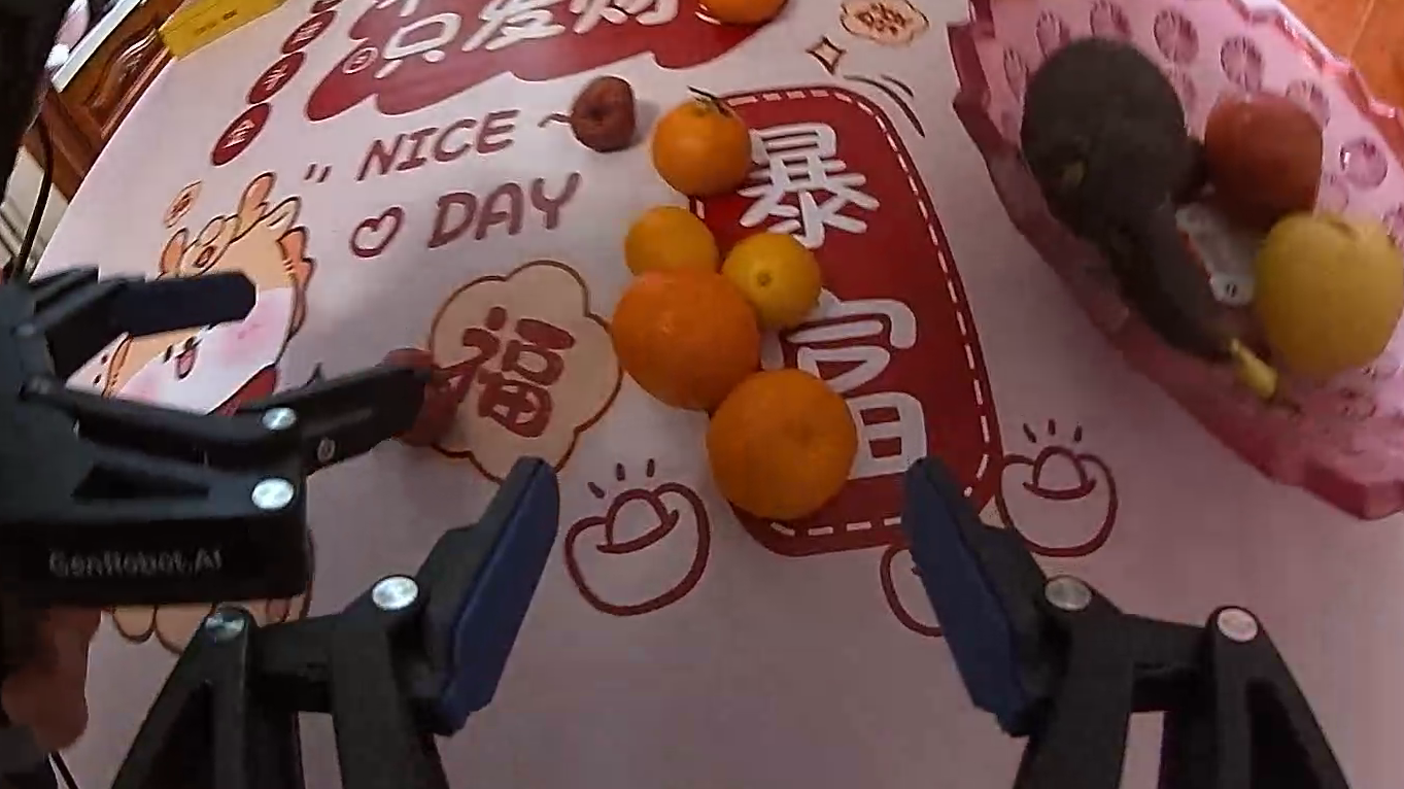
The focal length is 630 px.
Would pushing the orange at (781, 440) to the right, as seen from the camera, move it toward the red fruit at (1262, 147)?
Yes
Scanning this photo from top to bottom, which of the red fruit at (1262, 147) or the orange at (781, 440) do you reach last?
The orange
The arm nudges the red fruit at (1262, 147) directly toward the orange at (781, 440). In which image direction does the red fruit at (1262, 147) move, left or right?
Left
